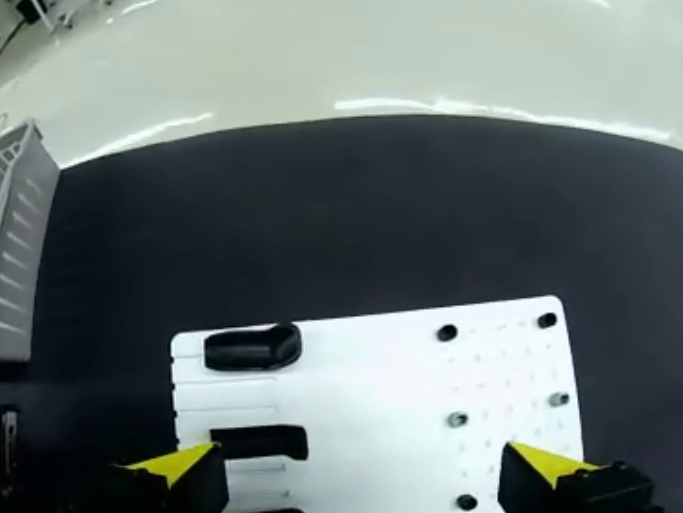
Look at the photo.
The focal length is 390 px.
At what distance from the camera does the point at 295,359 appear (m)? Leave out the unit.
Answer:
0.224
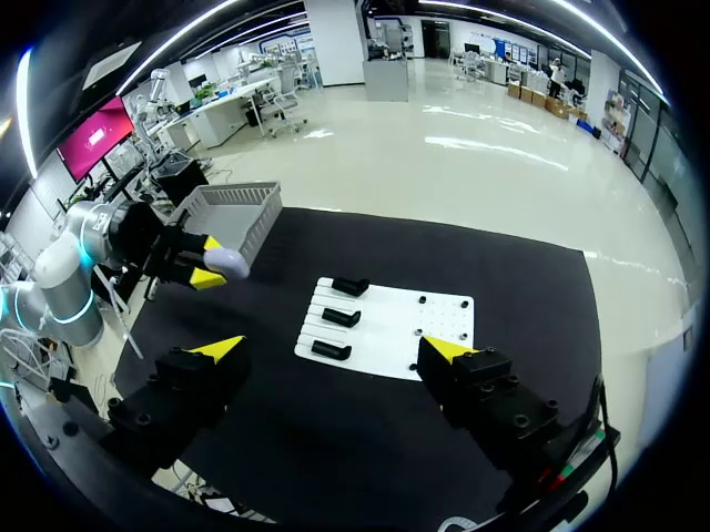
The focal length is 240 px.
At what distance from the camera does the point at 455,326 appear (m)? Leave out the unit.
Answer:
0.355
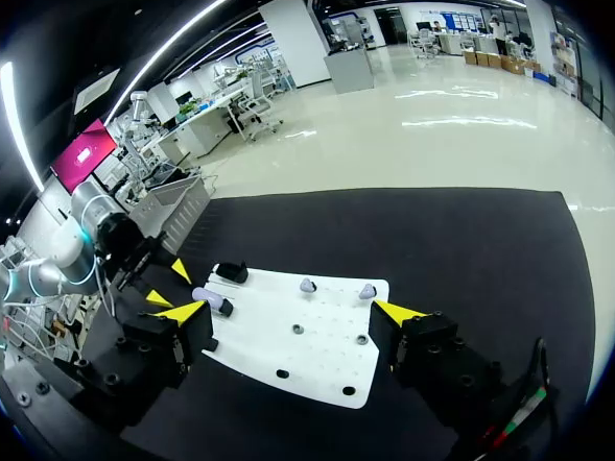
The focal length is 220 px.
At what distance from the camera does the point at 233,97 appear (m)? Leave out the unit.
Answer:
2.926
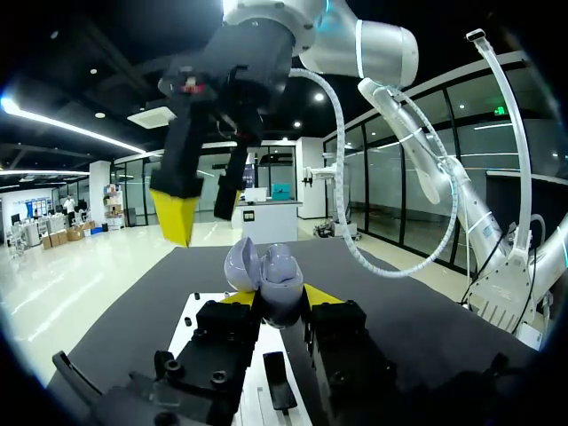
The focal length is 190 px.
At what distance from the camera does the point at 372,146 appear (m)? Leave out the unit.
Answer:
3.187
